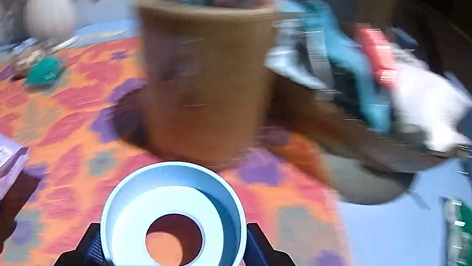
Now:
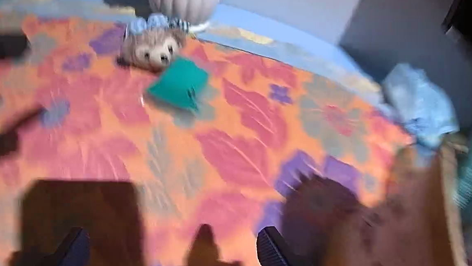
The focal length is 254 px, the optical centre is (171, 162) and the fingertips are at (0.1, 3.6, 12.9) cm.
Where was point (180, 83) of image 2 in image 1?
[41, 70]
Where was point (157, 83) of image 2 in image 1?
[28, 76]
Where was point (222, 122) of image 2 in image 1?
[74, 83]
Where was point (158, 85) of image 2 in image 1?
[29, 76]
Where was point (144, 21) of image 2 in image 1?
[21, 46]
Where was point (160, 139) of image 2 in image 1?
[33, 105]
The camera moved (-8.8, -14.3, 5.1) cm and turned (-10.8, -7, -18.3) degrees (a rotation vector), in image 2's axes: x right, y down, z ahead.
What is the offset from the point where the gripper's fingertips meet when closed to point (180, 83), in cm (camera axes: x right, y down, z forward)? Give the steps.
Match in image 1: (41, 70)
Lens distortion: too large to triangulate
Depth ≈ 21.2 cm
Right of the camera ≈ 0.8 cm
Down from the camera ≈ -6.9 cm
Offset = (right, down, depth) − fingertips = (0.8, -6.9, 21.2) − (0.1, 3.6, 12.9) = (0.7, -10.5, 8.3) cm
Between the fingers? no
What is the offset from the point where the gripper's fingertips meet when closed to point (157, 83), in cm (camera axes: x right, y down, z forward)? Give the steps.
Match in image 1: (28, 76)
Lens distortion: too large to triangulate
Depth ≈ 21.8 cm
Right of the camera ≈ -1.3 cm
Down from the camera ≈ -7.0 cm
Offset = (right, down, depth) − fingertips = (-1.3, -7.0, 21.8) − (0.1, 3.6, 12.9) = (-1.4, -10.6, 8.9) cm
Between the fingers? no
